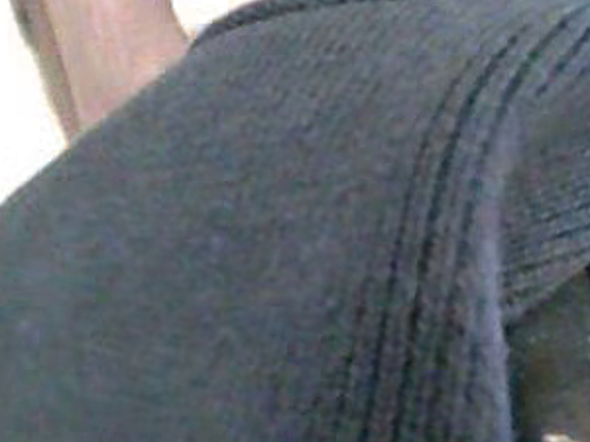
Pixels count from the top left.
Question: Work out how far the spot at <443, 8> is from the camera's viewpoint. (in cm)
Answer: 6.5

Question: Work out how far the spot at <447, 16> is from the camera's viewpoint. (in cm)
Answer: 6.4

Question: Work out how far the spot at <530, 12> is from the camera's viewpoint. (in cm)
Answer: 6.1

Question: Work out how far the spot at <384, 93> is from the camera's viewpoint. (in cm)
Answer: 6.2

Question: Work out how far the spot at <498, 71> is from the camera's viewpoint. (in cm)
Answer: 6.0

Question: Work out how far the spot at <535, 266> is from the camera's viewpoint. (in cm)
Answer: 6.3

